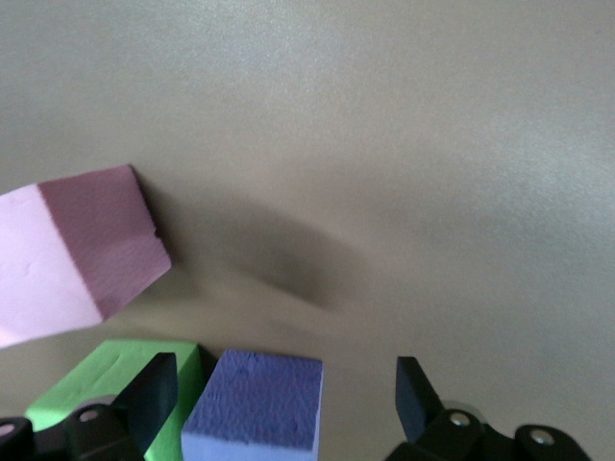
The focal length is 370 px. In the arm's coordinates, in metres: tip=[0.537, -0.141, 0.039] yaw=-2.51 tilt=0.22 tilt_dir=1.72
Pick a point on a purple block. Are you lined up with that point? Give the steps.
Purple block: pixel (257, 410)
Spot straight below the gripper: (300, 322)
Error right in the picture ≈ -0.017 m
Error up in the picture ≈ -0.025 m
Picture right, in the arm's axes = (cos(yaw), sin(yaw)) = (cos(-2.51), sin(-2.51)) = (-0.807, -0.590)
Picture up, in the arm's axes = (-sin(yaw), cos(yaw)) = (0.590, -0.807)
Move = error right * picture right + error up * picture up = -0.017 * (-0.807, -0.590) + (-0.025) * (0.590, -0.807) = (-0.001, 0.030) m
New position = tip + move = (0.537, -0.141) + (-0.001, 0.030) = (0.536, -0.111) m
Length of the move = sqrt((-0.001)^2 + 0.030^2) = 0.030 m
Lined up (within 0.02 m)? 0.030 >= 0.02, so no
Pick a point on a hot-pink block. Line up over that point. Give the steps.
Hot-pink block: pixel (82, 250)
Spot straight below the gripper: (300, 322)
Error right in the picture ≈ -0.080 m
Error up in the picture ≈ 0.060 m
Picture right, in the arm's axes = (cos(yaw), sin(yaw)) = (cos(-2.51), sin(-2.51)) = (-0.807, -0.590)
Picture up, in the arm's axes = (-sin(yaw), cos(yaw)) = (0.590, -0.807)
Move = error right * picture right + error up * picture up = -0.080 * (-0.807, -0.590) + 0.060 * (0.590, -0.807) = (0.100, -0.001) m
New position = tip + move = (0.537, -0.141) + (0.100, -0.001) = (0.637, -0.142) m
Length of the move = sqrt(0.100^2 + (-0.001)^2) = 0.100 m
Lined up to begin with (within 0.02 m)? 0.100 >= 0.02, so no
